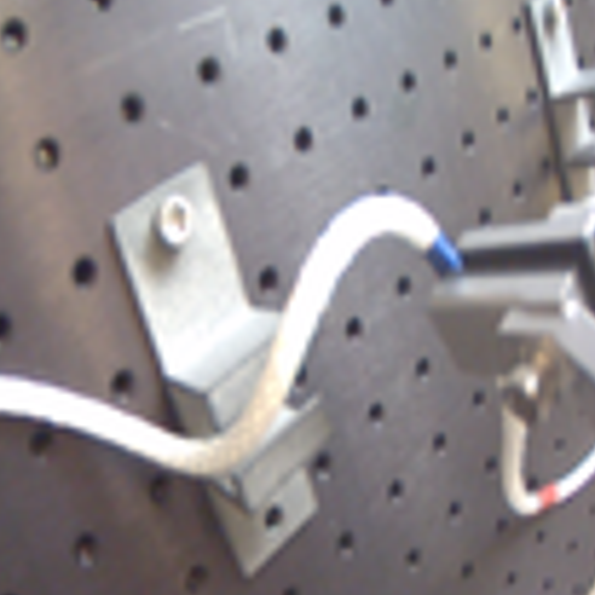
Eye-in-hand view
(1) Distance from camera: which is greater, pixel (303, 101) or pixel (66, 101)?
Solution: Pixel (303, 101)
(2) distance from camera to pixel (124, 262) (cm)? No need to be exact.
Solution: 15 cm
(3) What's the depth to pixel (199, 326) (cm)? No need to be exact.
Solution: 16 cm
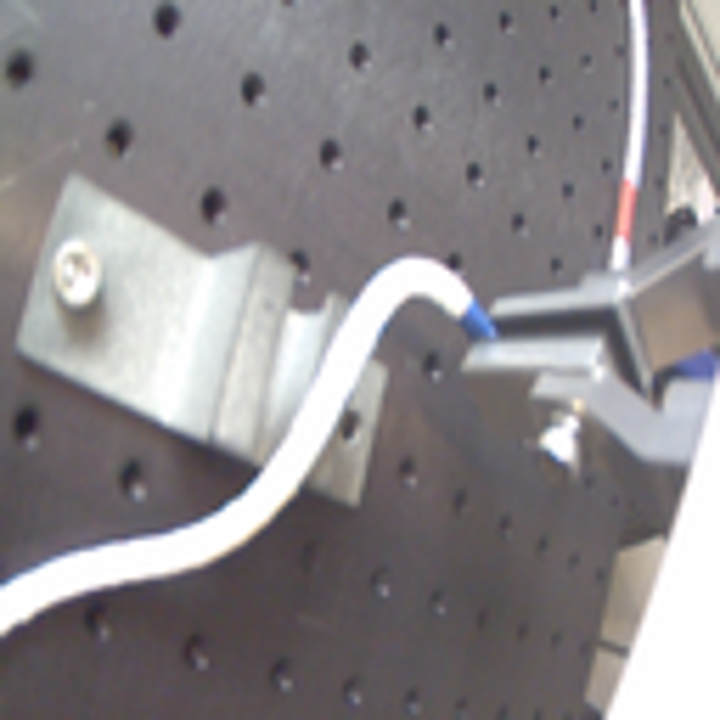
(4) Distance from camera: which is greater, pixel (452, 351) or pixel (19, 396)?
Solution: Pixel (452, 351)
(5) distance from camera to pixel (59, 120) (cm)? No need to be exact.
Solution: 11 cm
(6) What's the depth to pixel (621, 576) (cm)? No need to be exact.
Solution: 88 cm
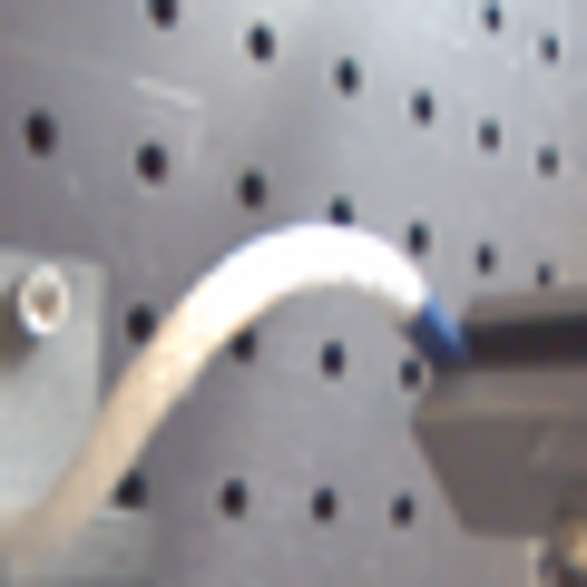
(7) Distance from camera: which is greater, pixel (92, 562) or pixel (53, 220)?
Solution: Pixel (53, 220)
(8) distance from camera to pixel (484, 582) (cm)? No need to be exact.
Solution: 26 cm
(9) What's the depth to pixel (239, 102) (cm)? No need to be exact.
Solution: 21 cm
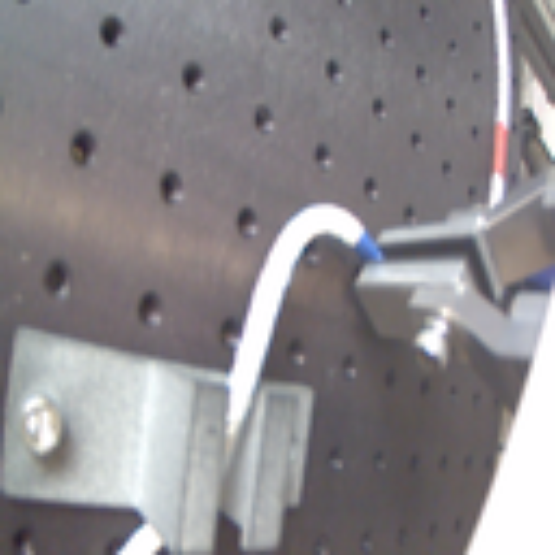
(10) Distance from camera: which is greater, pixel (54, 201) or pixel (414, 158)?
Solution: Pixel (414, 158)
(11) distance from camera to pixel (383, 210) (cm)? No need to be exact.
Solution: 17 cm
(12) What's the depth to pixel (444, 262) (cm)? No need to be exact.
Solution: 12 cm
